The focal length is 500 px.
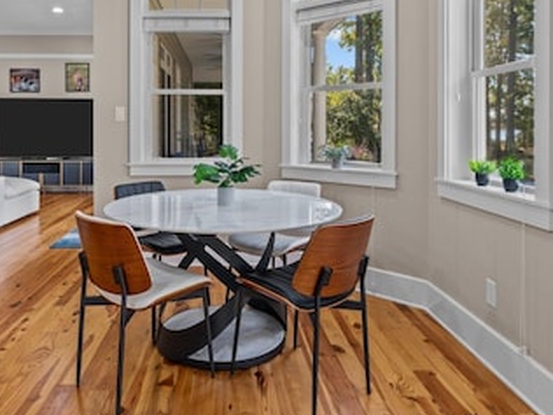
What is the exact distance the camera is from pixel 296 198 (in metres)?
2.83

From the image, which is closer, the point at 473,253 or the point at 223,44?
the point at 473,253

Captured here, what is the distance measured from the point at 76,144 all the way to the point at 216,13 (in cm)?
522

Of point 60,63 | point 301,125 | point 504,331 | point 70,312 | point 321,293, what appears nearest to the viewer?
point 321,293

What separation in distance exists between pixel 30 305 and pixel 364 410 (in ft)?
7.12

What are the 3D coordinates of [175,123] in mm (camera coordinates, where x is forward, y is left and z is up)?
(4072, 850, 711)

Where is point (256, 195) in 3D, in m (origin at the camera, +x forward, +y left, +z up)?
(2.93, 0.13, 0.08)

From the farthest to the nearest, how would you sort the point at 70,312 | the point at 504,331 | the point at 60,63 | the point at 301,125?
1. the point at 60,63
2. the point at 301,125
3. the point at 70,312
4. the point at 504,331

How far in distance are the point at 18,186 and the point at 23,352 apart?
157 inches

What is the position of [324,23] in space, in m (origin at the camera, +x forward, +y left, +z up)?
(3.66, -0.36, 1.39)

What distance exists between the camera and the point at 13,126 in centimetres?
791

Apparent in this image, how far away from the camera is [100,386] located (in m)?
2.23

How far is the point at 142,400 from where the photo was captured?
6.99ft

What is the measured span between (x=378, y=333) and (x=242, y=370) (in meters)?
0.86

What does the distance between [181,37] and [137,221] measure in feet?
7.83

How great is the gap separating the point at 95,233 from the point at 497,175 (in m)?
2.01

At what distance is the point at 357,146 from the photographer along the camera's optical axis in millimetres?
3658

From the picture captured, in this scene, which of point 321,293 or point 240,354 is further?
point 240,354

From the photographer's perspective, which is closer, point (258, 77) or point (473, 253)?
point (473, 253)

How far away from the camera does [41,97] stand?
812cm

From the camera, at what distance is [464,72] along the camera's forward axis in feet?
9.31

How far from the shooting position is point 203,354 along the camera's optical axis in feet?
8.14

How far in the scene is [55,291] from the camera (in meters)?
3.43
